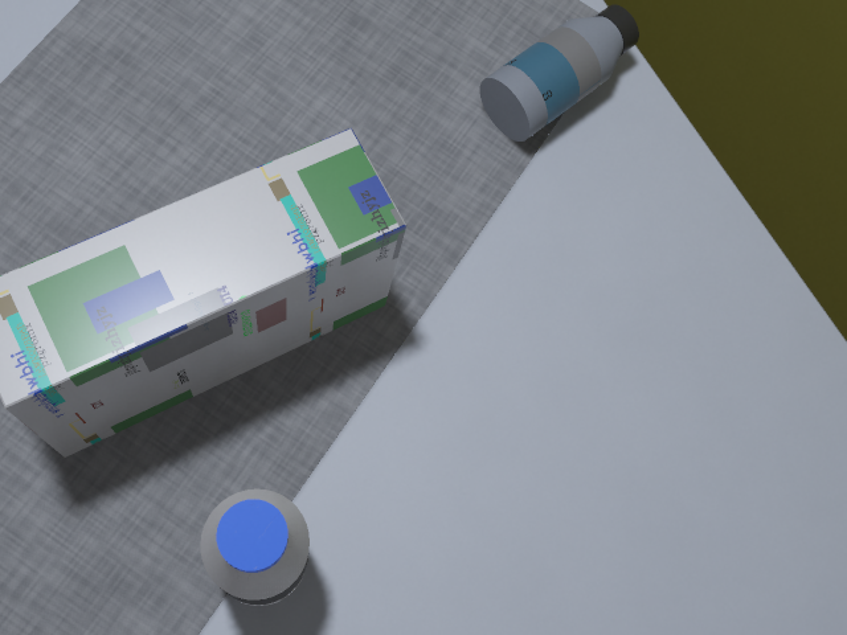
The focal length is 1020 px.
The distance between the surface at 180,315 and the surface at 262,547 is 109 millimetres.
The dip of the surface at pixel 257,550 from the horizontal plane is 0 degrees.
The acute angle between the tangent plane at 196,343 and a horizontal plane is 90 degrees.
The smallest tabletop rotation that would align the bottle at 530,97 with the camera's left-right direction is 40 degrees.
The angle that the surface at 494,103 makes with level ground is 90 degrees.
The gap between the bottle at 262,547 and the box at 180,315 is 72 millimetres.
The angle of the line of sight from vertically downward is 19 degrees.
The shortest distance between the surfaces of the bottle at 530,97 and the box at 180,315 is 121 millimetres.
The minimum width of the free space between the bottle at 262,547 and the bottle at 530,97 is 267 millimetres.
